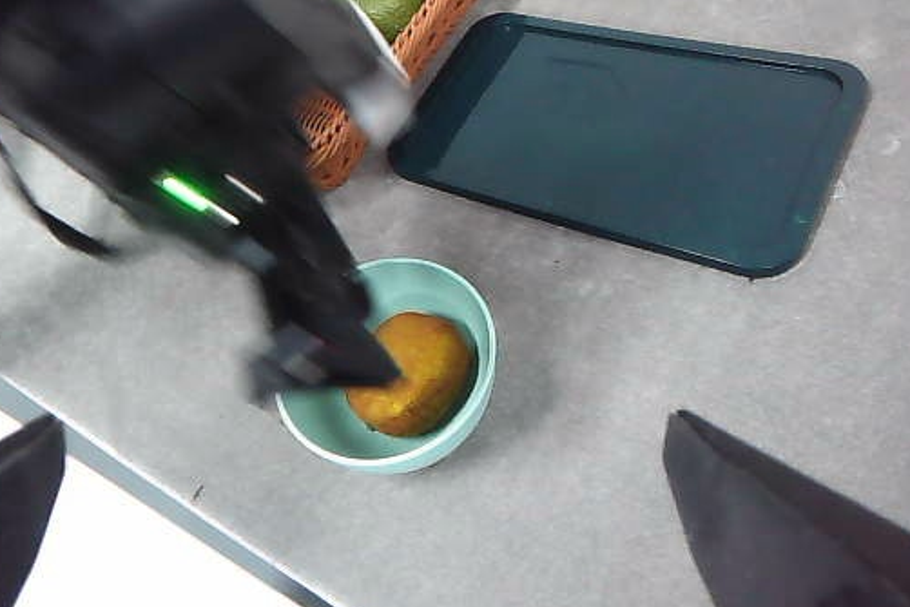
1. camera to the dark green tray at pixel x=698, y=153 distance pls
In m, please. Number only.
0.496
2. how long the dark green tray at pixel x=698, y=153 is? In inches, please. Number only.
10.5
